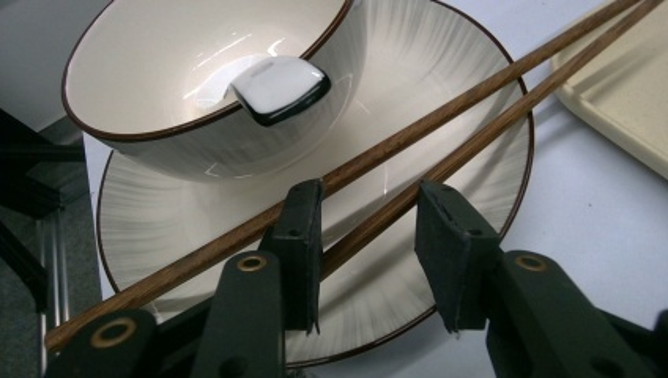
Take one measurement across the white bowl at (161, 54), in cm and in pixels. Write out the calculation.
Real size ≈ 10.6 cm
Opposite edges: (63, 89), (355, 89)
Apparent size = 355 - 63 = 292 px
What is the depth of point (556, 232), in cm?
12.6
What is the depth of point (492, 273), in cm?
6.7
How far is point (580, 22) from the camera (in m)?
0.150
